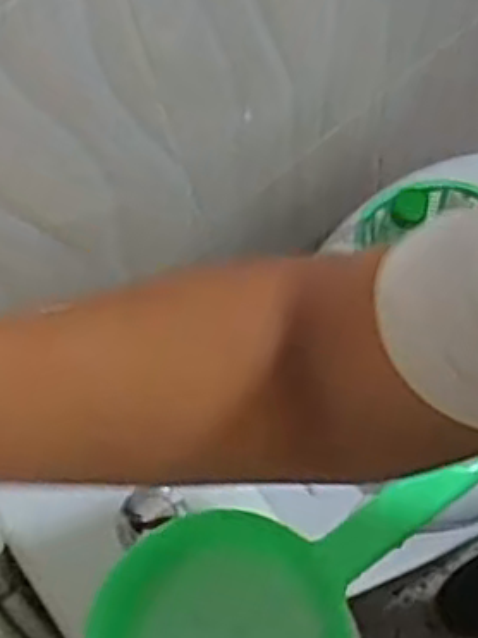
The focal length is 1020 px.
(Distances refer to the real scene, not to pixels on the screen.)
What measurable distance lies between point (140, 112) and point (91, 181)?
0.226 feet

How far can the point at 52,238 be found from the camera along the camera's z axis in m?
0.854

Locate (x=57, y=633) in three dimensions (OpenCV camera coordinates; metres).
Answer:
(-0.118, 0.205, 0.750)

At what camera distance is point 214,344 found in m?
0.406

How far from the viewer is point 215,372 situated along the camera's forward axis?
408 mm

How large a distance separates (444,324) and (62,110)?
1.559 ft

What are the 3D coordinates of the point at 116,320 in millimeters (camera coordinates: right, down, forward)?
(-47, -1, 406)

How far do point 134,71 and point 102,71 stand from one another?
4.4 cm

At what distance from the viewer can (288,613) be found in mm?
650

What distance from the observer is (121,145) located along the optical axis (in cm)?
83.1

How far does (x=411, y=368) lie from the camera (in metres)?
0.347

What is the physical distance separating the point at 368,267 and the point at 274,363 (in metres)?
0.053

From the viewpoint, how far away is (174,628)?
634mm

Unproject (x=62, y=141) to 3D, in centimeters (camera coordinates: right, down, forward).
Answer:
(-13.1, -13.3, 76.9)

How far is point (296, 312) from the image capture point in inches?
16.05

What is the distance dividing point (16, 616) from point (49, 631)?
0.024 metres

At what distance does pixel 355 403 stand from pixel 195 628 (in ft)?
0.908

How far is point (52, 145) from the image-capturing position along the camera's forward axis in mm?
764
